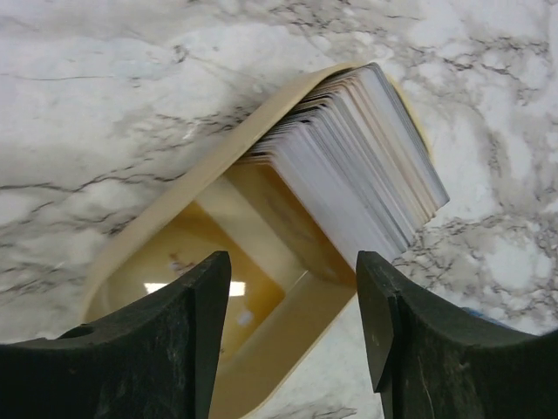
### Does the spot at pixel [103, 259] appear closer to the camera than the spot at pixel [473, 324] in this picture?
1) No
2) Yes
1) No

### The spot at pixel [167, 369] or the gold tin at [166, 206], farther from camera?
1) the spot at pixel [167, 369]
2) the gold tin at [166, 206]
2) the gold tin at [166, 206]

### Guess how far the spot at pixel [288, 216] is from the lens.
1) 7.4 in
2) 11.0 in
1) 7.4 in

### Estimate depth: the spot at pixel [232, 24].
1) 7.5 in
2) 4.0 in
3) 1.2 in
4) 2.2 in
1) 7.5 in

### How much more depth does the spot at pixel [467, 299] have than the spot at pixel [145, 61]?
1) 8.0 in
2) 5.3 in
2) 5.3 in

